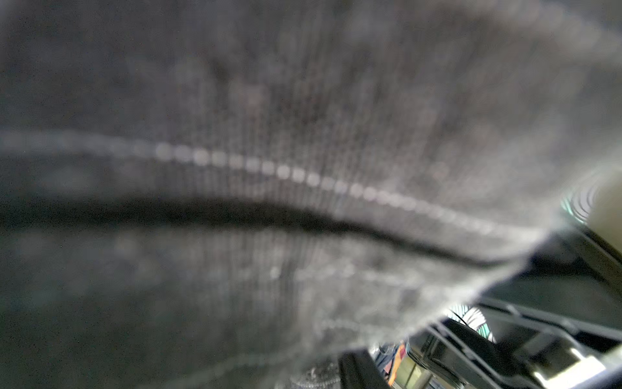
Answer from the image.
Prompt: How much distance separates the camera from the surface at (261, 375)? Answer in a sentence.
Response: The surface at (261, 375) is at a depth of 2.5 inches.

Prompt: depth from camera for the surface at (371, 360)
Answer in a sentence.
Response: From the viewpoint of this photo, the surface at (371, 360) is 2.6 inches away.

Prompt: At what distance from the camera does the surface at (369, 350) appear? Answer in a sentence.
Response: The surface at (369, 350) sits 3.0 inches from the camera.

